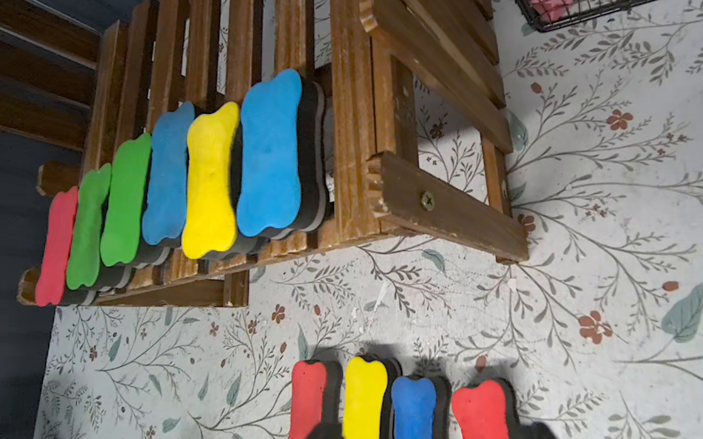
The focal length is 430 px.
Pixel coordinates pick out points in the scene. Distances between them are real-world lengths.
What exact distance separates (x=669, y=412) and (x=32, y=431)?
82.6cm

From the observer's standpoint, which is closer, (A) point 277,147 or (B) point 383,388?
(A) point 277,147

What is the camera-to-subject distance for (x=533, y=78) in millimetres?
303

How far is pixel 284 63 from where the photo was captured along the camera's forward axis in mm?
241

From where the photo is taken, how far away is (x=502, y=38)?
0.33 m

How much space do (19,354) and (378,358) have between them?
62.8cm

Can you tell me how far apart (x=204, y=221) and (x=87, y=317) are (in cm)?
53.9

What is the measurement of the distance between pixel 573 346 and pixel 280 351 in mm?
265

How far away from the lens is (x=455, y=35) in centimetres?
24.8

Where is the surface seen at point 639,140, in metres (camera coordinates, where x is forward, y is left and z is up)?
(0.247, -0.189, 0.048)

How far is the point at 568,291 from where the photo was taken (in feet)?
0.86

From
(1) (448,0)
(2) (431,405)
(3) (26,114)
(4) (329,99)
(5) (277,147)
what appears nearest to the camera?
(5) (277,147)

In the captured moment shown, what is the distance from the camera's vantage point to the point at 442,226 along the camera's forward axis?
18.7cm

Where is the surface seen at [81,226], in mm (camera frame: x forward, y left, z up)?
(305, 163, -3)

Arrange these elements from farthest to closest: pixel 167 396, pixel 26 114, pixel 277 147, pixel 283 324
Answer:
pixel 167 396
pixel 283 324
pixel 26 114
pixel 277 147

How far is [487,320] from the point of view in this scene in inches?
11.63

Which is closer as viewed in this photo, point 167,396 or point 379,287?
point 379,287

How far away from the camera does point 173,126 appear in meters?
0.26

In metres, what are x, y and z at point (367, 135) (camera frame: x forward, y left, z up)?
(0.194, -0.008, 0.036)

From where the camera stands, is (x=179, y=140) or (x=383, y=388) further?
(x=383, y=388)

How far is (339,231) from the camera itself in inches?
7.73

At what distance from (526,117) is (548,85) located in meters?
0.03

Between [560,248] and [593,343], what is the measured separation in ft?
0.20
